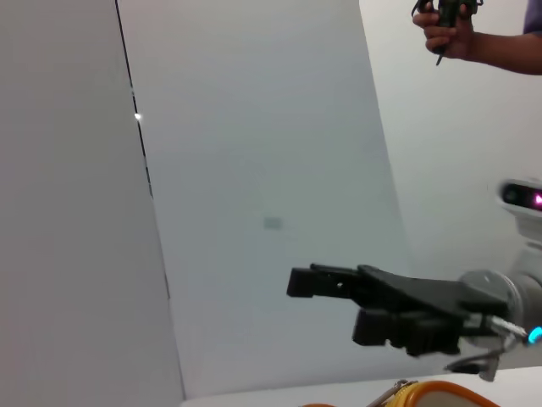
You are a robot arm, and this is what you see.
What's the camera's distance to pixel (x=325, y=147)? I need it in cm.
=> Looks like 84.3 centimetres.
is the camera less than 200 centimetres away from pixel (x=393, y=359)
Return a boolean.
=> True
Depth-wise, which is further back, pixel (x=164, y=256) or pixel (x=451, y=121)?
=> Pixel (x=451, y=121), I'd say.
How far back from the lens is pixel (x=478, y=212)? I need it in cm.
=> 174.1 centimetres, roughly.
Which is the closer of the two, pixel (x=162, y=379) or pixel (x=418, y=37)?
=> Pixel (x=162, y=379) is nearer.
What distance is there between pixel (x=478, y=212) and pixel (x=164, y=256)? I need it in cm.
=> 122.7 centimetres or so.
